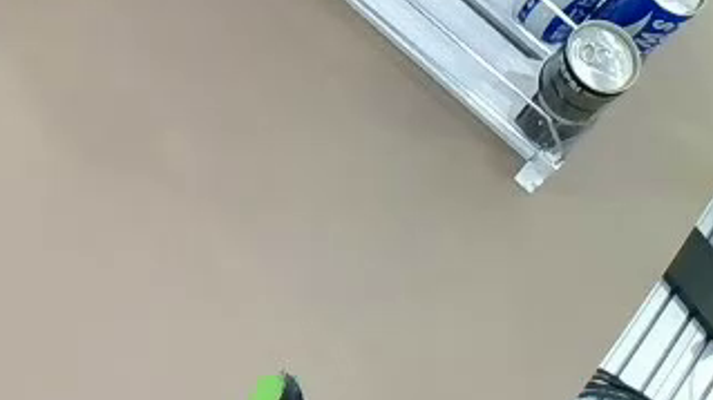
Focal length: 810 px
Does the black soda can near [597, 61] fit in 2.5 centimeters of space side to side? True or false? False
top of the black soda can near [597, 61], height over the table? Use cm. 12.6 centimeters
